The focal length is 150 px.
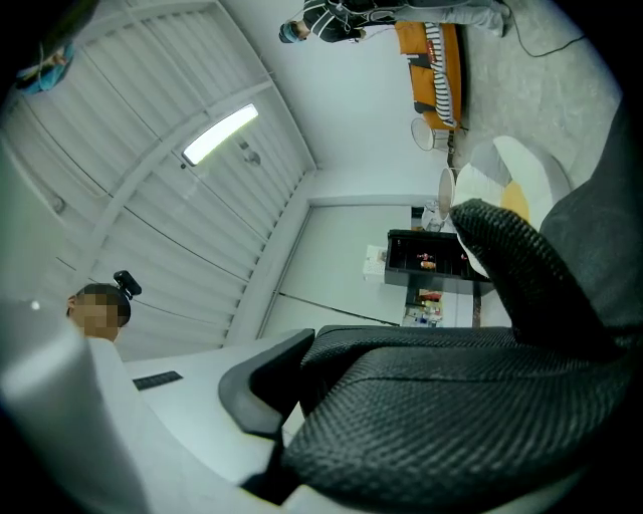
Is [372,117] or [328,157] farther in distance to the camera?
[328,157]

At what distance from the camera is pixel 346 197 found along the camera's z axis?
2.49 metres

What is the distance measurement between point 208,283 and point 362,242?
2.16 meters

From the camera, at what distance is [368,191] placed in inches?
91.41

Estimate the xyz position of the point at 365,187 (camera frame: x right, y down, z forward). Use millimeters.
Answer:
(785, -1138, 2392)

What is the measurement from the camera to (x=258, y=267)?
2301 millimetres

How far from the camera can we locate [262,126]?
6.456ft

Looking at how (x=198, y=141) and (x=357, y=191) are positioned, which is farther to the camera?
(x=357, y=191)

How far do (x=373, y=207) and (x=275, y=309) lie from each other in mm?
2268

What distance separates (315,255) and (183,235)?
1796 mm

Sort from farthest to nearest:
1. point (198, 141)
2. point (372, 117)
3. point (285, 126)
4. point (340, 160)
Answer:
point (340, 160)
point (285, 126)
point (372, 117)
point (198, 141)

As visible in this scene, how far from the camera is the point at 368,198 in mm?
2334

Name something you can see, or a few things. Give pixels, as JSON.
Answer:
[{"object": "padded mesh shoulder strap", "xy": [452, 422]}]

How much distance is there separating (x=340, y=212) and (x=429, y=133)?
2068 millimetres

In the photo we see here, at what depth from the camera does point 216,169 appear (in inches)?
60.28

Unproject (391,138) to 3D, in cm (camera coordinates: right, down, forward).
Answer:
(127.8, -205.4, 213.8)

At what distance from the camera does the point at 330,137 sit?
2511 millimetres

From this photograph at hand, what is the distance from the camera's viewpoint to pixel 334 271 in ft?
6.95
